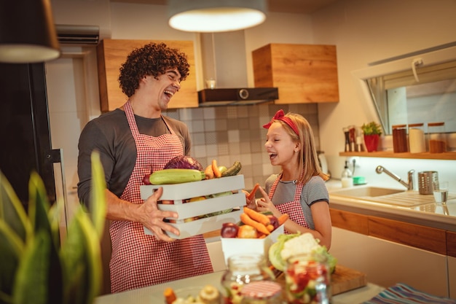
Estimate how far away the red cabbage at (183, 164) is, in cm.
144.5
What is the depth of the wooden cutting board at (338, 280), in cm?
118.6
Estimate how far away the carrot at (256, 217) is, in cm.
127.9
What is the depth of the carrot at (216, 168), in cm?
146.8
